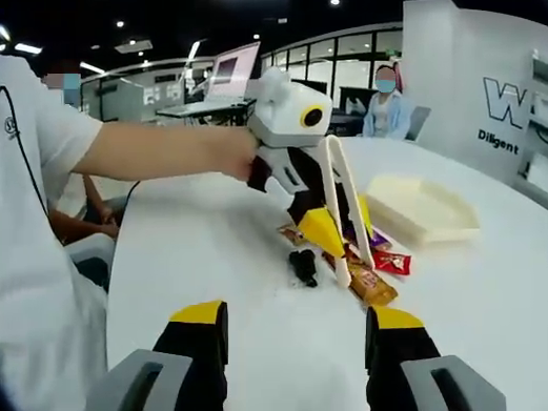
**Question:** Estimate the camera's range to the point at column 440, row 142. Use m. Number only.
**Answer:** 2.232

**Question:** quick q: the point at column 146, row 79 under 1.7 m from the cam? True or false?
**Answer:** false

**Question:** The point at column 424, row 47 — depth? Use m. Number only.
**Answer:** 1.898

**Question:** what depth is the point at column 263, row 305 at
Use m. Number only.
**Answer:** 0.174

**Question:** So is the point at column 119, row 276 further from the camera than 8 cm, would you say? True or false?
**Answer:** true

